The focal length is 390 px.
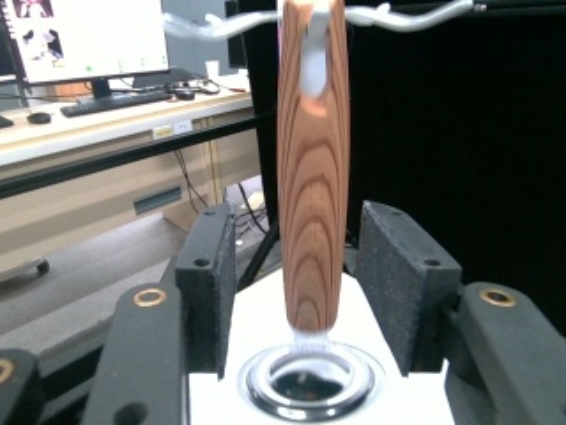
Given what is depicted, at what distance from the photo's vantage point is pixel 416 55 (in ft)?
3.73

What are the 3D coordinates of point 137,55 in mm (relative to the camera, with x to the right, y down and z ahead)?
(-642, -688, 1642)

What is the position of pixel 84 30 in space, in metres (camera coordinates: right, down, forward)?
(-0.796, -0.726, 1.479)

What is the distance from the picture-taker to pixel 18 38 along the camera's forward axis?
53.17 inches

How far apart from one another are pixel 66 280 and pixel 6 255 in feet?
1.66

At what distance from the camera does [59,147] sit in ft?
3.96

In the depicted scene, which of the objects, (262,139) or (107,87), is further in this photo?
(107,87)

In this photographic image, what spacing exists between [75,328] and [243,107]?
3.708ft

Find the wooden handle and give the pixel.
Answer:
(312, 169)

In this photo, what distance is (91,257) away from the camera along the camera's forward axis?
1873 millimetres

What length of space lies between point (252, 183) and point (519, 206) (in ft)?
5.20

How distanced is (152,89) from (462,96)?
128.5cm

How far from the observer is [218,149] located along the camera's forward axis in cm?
171.8

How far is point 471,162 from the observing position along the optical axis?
1147 mm

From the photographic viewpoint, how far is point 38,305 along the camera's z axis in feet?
5.10

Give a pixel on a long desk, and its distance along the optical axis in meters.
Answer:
(62, 133), 1.241 meters

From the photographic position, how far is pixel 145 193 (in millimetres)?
1536

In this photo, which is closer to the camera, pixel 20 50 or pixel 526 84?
pixel 526 84

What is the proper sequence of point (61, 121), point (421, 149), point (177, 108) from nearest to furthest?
1. point (421, 149)
2. point (61, 121)
3. point (177, 108)
